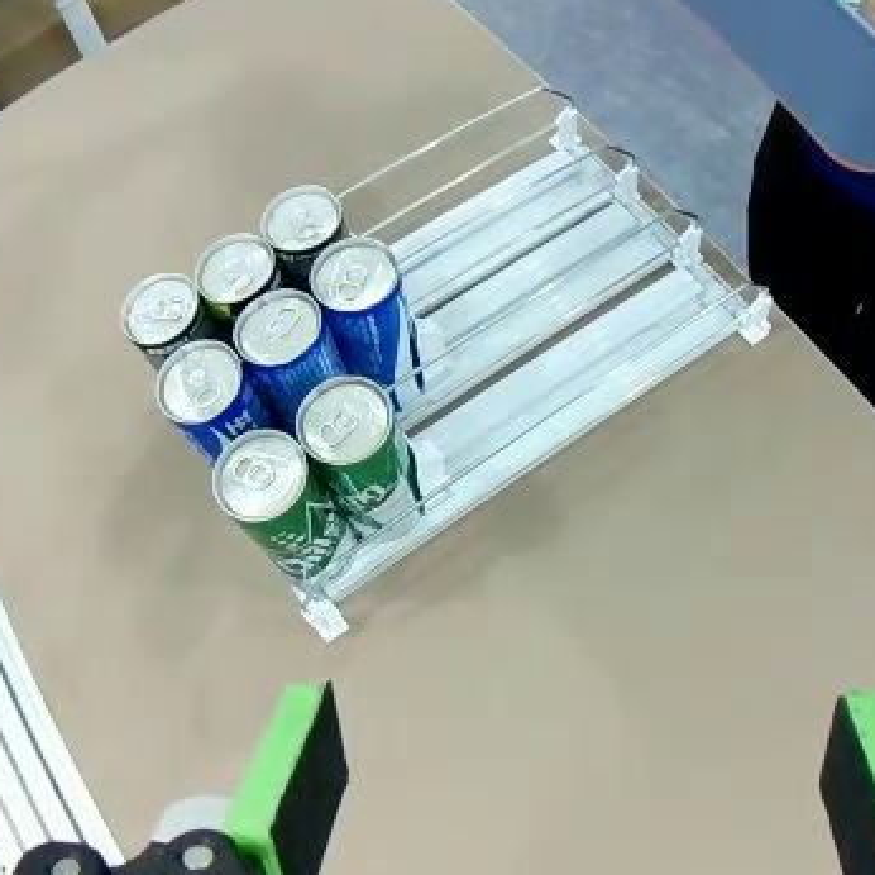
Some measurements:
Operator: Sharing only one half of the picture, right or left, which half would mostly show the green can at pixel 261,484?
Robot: Left
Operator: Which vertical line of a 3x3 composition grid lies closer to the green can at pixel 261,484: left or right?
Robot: Left
